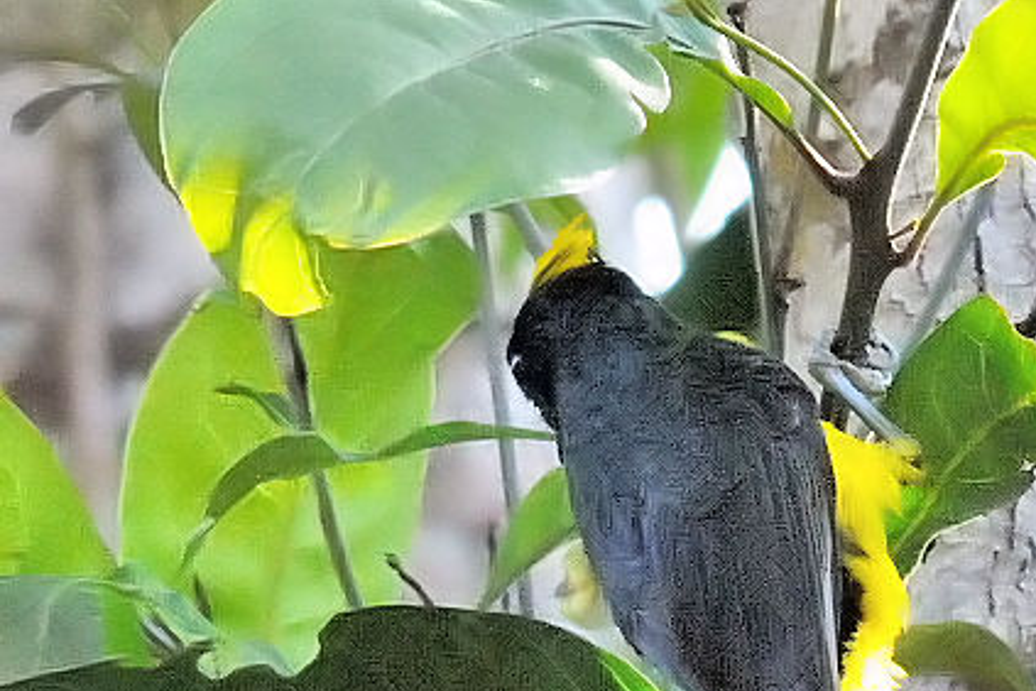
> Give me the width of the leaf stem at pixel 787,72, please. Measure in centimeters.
0.3
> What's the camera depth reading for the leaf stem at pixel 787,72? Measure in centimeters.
56.4
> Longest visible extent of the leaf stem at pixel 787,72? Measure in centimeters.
4.9
